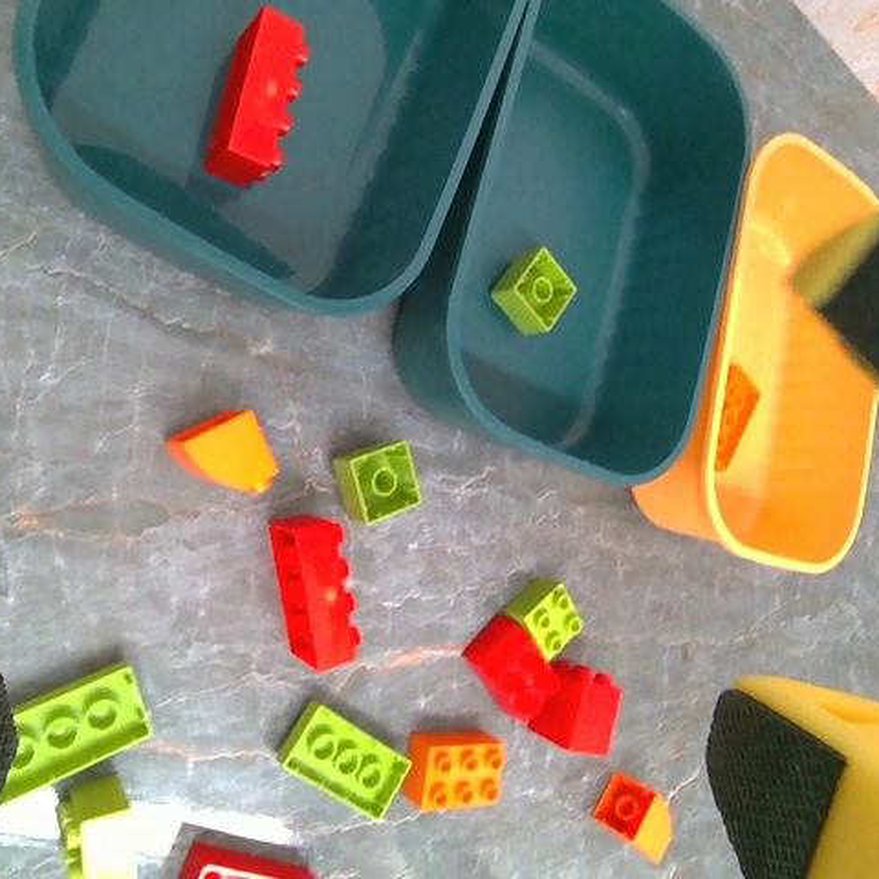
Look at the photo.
To reach the orange lego @ <456, 773>, the red lego @ <244, 154> would have to move horizontally in the image, toward the right.
In this shot, the vertical image direction of the orange lego @ <456, 773> with respect to the red lego @ <244, 154> is down.
Which way the teal tub @ <614, 160> moves to reach the red lego @ <244, 154>, left or right in the image: left.
